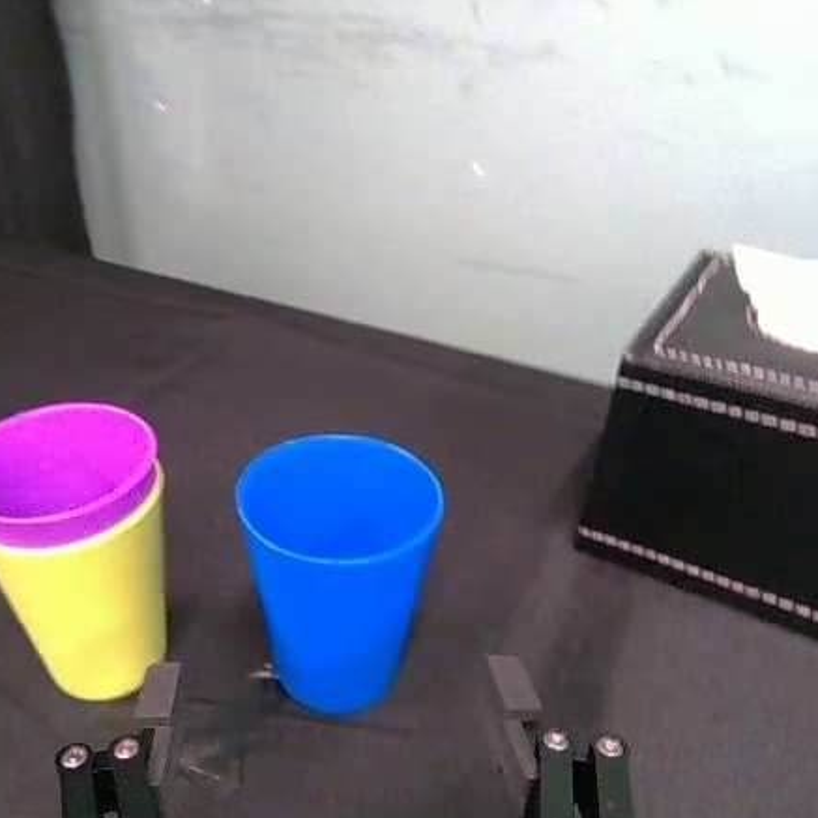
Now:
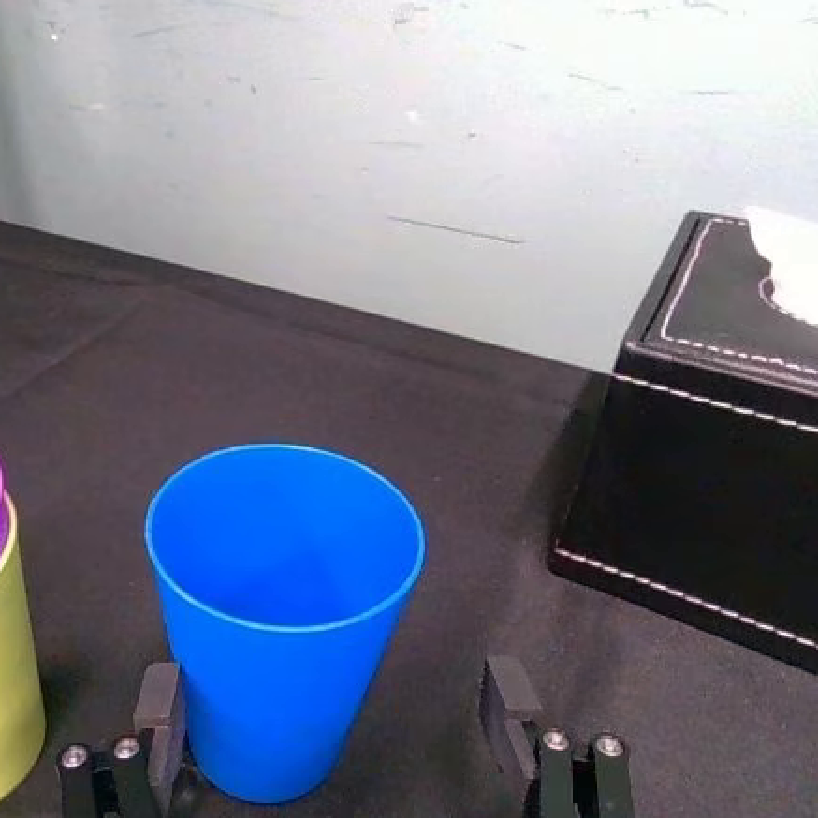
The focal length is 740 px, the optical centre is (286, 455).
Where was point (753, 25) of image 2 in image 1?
[788, 85]
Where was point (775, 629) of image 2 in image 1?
[765, 595]
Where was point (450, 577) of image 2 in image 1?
[489, 550]
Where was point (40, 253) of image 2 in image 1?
[149, 291]
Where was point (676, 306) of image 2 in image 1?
[674, 327]
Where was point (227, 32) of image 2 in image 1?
[312, 99]
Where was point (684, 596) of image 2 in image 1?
[685, 567]
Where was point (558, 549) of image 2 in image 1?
[580, 528]
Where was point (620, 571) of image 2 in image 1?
[631, 546]
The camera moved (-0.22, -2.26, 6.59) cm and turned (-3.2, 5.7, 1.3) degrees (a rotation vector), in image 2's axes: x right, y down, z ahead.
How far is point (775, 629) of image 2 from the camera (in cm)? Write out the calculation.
Same point in image 1: (765, 595)
Lens distortion: small
Corrected for the turn = (765, 595) rotated by (3.2, -5.7, -1.3) degrees = (666, 537)
Shift in x = 666 - 775 = -109 px
Pixels from centre = 666 - 286 = 380 px
Depth = (focal length * move right - pixels from centre * move ahead) / shift = (740 * (-0.22) - 380 * 6.59) / (-109) = (-162.8 - 2504.2) / (-109) = -2667 / (-109) = 24.5 cm
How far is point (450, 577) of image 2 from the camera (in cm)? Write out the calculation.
Same point in image 1: (489, 550)
Lens distortion: small
Corrected for the turn = (489, 550) rotated by (3.2, -5.7, -1.3) degrees = (412, 503)
Shift in y = 503 - 577 = -74 px
Pixels from centre = 503 - 455 = 48 px
Depth = (focal length * move down - pixels from centre * move ahead) / shift = (740 * (-2.26) - 48 * 6.59) / (-74) = (-1672.4 - 316.32) / (-74) = -1988.72 / (-74) = 26.9 cm
